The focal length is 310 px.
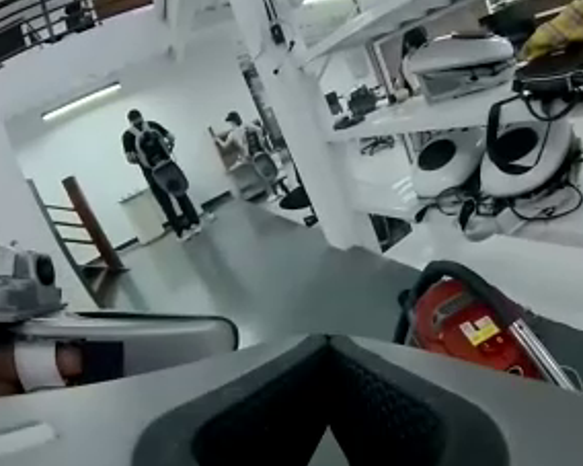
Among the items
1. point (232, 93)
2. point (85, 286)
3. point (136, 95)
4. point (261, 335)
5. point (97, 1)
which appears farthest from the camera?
point (232, 93)

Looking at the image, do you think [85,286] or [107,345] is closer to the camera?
[107,345]

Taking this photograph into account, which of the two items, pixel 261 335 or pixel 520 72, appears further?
pixel 261 335

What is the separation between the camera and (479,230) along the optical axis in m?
0.919

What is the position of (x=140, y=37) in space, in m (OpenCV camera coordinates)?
(-1.941, -2.323, 3.220)

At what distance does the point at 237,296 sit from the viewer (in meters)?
1.999

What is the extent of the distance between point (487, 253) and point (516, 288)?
0.328 meters

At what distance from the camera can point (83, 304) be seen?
7.220ft

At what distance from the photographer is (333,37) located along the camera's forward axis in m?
1.097

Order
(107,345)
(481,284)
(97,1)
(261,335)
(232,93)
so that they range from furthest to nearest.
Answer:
(232,93)
(97,1)
(261,335)
(481,284)
(107,345)

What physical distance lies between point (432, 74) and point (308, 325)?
1.226 meters

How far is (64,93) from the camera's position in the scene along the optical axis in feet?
11.564

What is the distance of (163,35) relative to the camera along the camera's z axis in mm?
3424

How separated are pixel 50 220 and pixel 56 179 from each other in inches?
86.27

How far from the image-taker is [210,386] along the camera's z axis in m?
0.075

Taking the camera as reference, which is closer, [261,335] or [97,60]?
[261,335]

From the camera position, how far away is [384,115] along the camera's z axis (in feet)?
4.240

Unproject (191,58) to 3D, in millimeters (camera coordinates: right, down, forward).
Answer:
(-1565, -2563, 4144)

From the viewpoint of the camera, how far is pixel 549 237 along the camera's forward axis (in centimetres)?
73.6

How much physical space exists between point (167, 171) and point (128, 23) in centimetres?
192.4

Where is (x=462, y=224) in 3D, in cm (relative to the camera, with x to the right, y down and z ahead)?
(59.6, -1.5, 98.9)

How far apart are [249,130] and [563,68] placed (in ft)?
13.850

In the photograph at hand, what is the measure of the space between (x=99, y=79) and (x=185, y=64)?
125.8 cm
